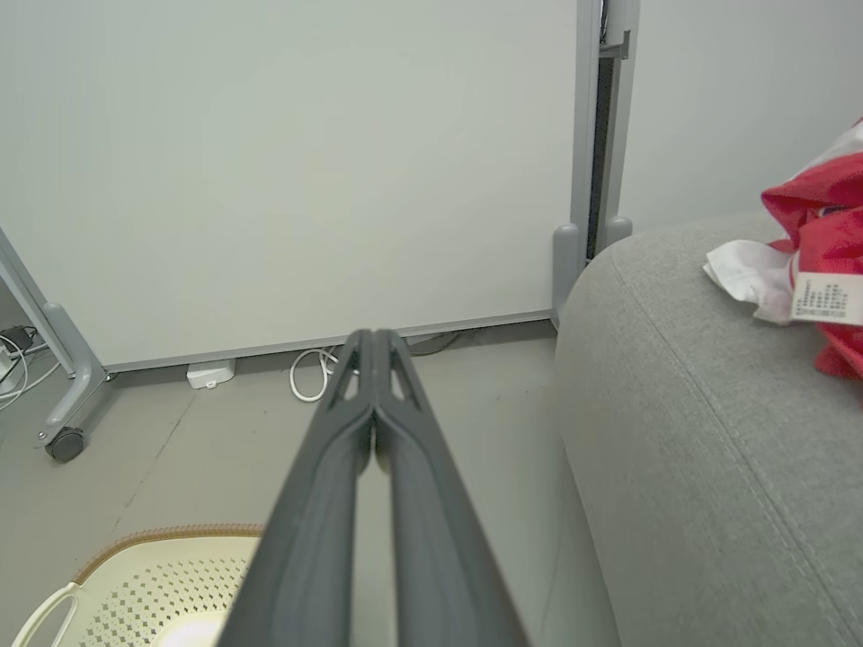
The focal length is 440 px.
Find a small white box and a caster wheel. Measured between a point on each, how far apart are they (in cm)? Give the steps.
Small white box: at (207, 374), depth ≈ 91.5 cm
Caster wheel: at (67, 443), depth ≈ 80.9 cm
Gap in the image plane ≈ 25.3 cm
Depth gap = 91.5 − 80.9 = 10.6 cm
Total distance = √(gap in the image plane² + depth gap²) = √(25.3² + 10.6²) = 27.4 cm
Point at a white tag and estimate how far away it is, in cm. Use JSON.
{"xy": [831, 295], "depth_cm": 21.0}
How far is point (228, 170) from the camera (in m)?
0.67
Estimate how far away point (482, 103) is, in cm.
60.1
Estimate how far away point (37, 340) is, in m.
1.22
